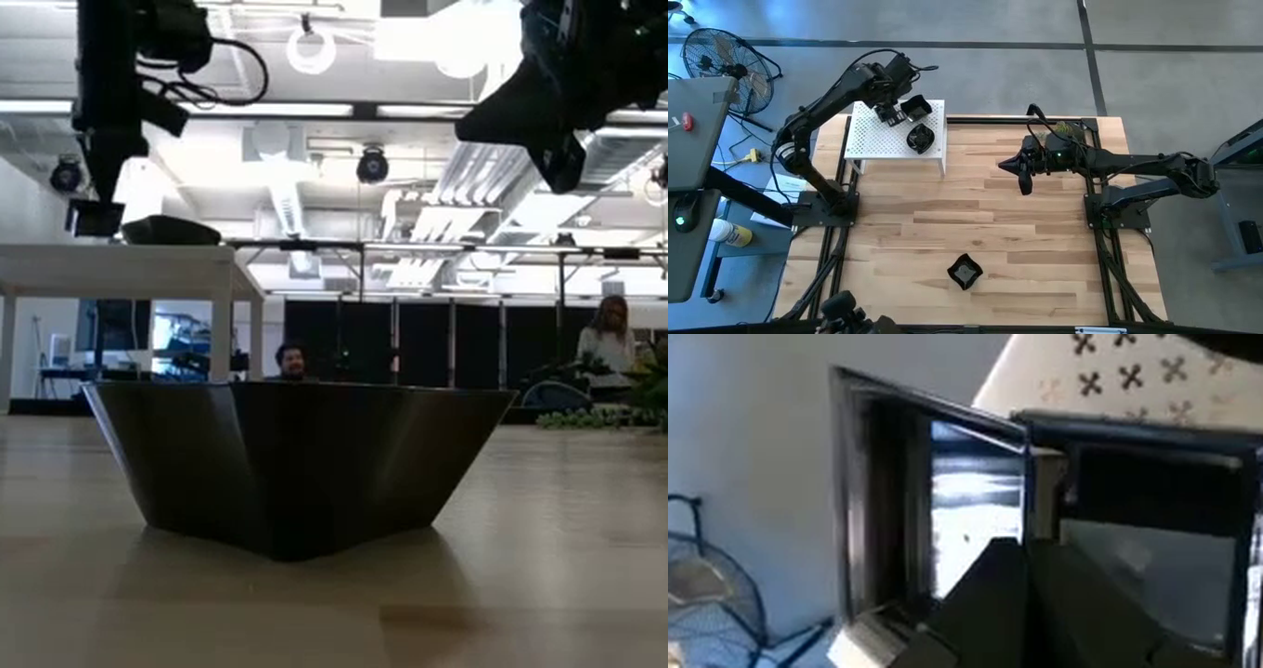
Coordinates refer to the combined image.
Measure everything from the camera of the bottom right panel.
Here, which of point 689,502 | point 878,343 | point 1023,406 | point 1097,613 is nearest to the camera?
point 1097,613

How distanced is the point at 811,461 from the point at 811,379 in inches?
7.49

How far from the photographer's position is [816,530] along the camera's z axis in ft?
5.603

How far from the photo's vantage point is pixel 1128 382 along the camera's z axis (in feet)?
0.596

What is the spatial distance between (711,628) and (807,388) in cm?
59.5

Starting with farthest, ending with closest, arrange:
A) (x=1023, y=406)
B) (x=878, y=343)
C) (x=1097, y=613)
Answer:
(x=878, y=343) > (x=1023, y=406) > (x=1097, y=613)

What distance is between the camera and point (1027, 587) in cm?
8.9

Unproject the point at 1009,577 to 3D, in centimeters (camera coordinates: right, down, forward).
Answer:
(0.6, 0.9, 9.1)

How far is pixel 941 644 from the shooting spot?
0.072m

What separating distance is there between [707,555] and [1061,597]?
6.104 ft

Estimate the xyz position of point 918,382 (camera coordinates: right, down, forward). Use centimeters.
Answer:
(-9.6, -24.3, 145.6)

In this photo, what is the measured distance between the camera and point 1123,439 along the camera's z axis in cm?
16.3

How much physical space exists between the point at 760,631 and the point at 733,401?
1.860 ft

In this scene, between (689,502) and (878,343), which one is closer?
(878,343)

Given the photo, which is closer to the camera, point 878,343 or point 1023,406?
point 1023,406

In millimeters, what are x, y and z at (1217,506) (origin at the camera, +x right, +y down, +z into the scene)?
(56, 1, 160)

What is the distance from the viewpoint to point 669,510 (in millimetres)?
1958

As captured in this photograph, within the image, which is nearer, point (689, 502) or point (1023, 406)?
point (1023, 406)

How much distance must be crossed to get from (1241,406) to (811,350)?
4.988 ft

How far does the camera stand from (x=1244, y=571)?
161 mm

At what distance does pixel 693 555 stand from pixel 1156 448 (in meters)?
1.784

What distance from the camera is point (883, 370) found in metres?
1.500

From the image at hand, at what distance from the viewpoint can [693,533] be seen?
75.82 inches
